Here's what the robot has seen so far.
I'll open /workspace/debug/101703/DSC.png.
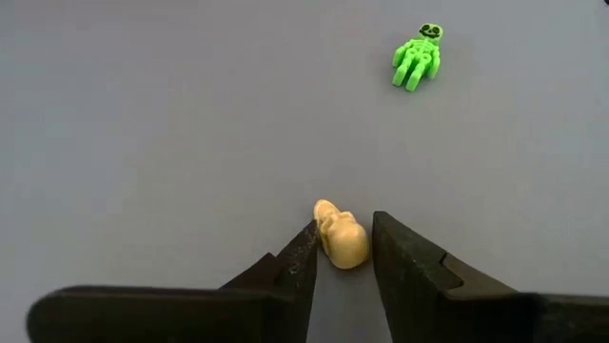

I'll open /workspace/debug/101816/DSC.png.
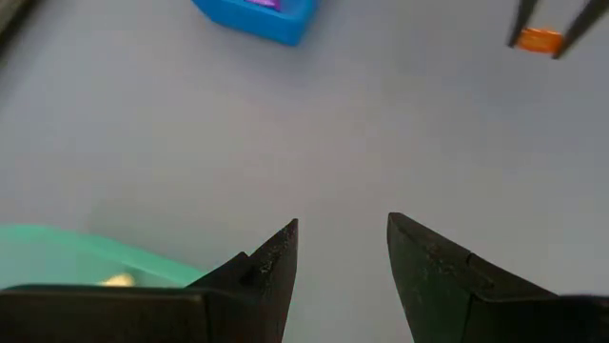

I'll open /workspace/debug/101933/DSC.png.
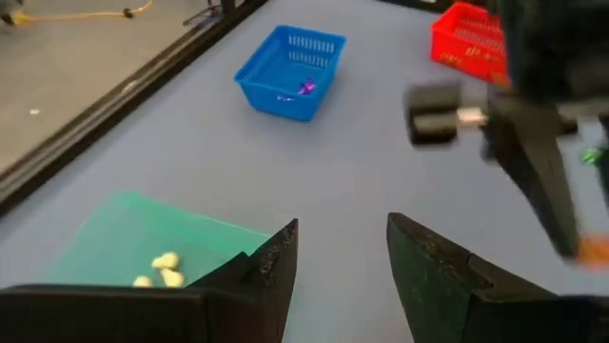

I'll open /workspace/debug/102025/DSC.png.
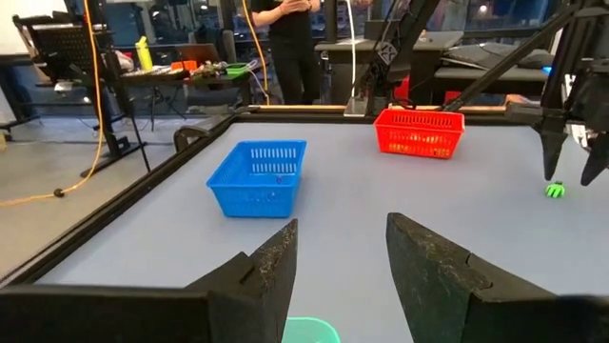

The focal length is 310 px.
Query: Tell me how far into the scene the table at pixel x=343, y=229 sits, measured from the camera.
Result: 14.9in
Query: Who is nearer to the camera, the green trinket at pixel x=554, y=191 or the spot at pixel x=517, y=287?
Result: the spot at pixel x=517, y=287
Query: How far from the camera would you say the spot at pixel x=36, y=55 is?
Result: 76.1in
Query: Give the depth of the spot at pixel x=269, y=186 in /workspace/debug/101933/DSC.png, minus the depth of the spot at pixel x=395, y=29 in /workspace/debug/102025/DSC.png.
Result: -9.8in
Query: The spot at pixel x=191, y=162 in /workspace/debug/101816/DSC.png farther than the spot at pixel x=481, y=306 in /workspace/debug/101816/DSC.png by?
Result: 8.2in
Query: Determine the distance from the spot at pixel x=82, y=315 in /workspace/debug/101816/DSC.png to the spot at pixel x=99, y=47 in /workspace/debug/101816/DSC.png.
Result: 13.0in
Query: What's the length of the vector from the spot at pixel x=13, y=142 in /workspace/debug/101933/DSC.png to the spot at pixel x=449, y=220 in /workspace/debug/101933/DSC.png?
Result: 81.8in
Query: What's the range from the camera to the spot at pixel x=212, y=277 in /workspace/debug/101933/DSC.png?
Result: 2.4in
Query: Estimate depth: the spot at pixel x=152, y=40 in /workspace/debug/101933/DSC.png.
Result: 83.2in
